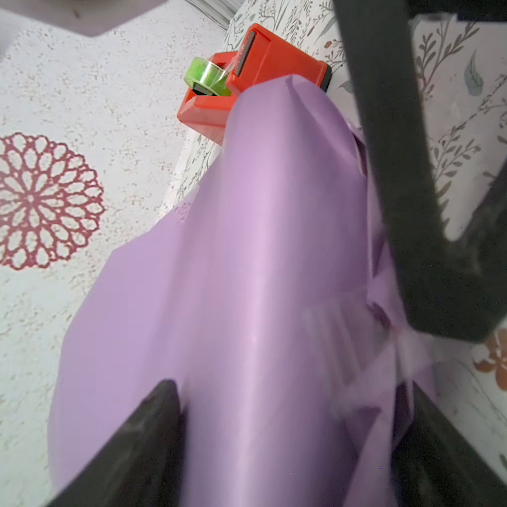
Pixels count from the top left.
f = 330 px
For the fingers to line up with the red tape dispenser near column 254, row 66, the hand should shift 1.1 inches to the left.
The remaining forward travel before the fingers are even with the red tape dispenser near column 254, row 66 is 6.8 inches.
